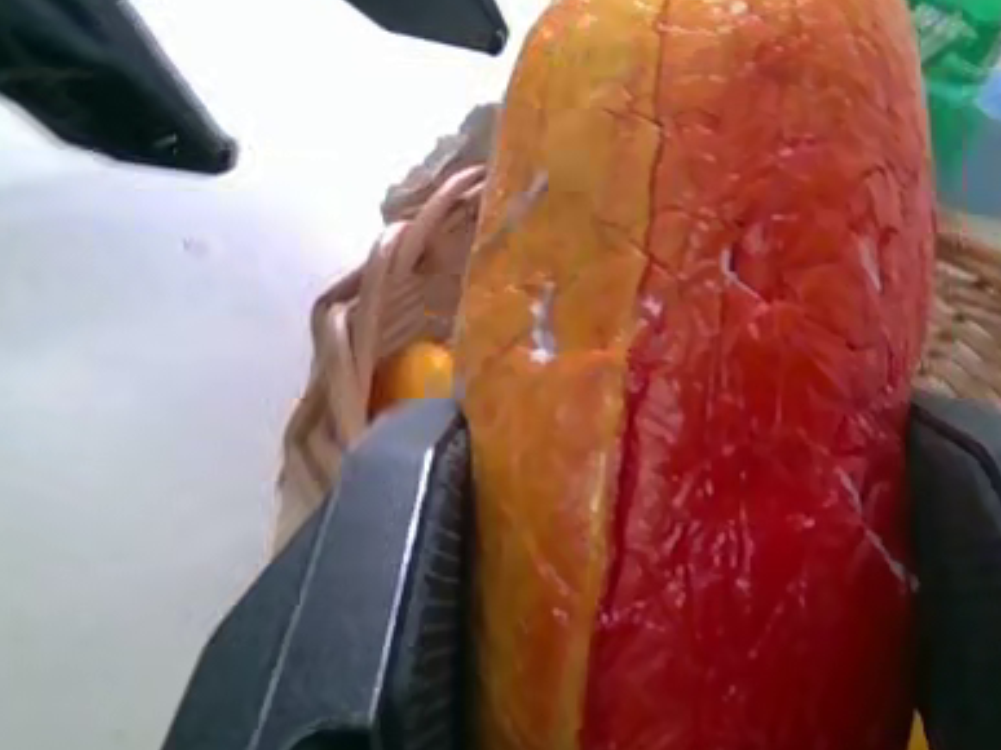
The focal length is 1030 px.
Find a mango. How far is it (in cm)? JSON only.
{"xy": [694, 386], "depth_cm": 7.4}
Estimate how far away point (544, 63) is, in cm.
9.3
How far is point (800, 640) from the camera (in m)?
0.072
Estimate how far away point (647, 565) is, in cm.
7.1
